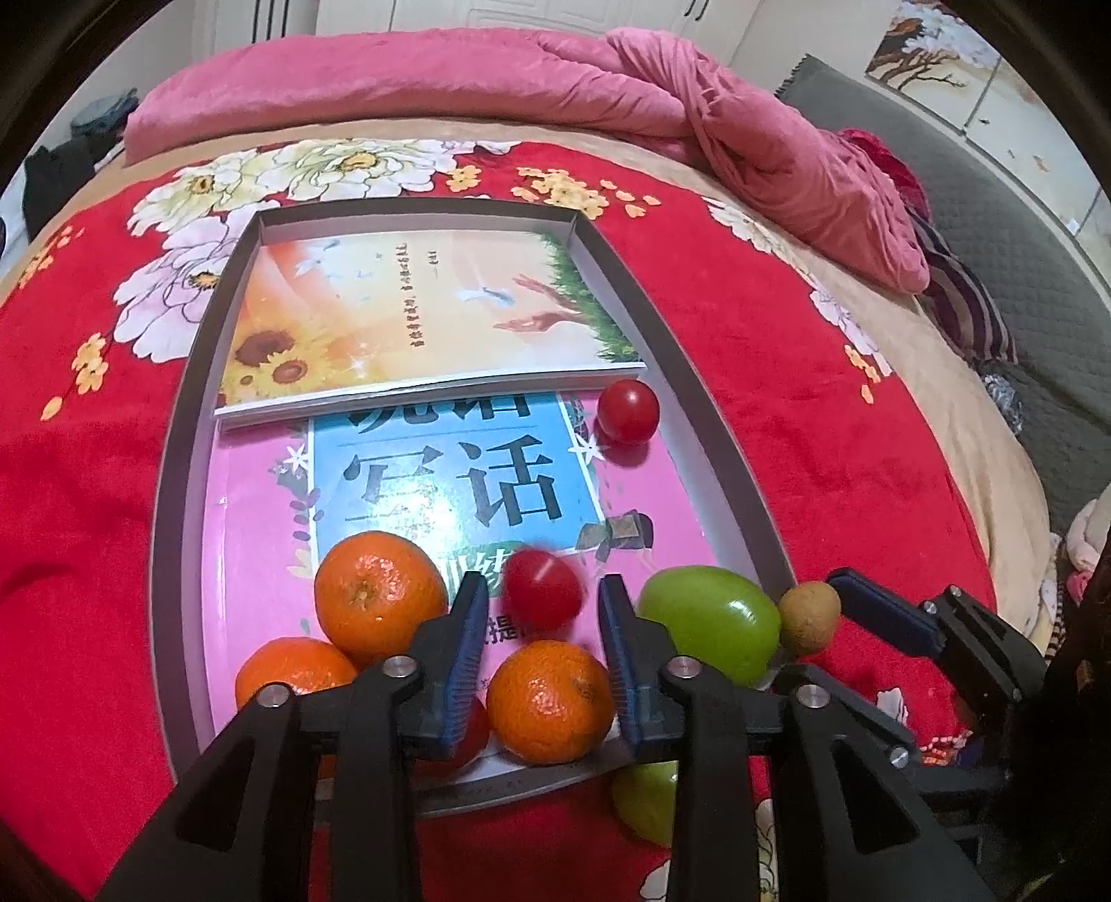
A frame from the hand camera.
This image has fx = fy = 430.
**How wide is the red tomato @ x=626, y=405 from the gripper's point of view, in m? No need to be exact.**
0.03 m

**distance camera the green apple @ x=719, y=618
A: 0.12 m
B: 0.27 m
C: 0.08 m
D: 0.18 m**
A

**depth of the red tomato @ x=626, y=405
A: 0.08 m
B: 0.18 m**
B

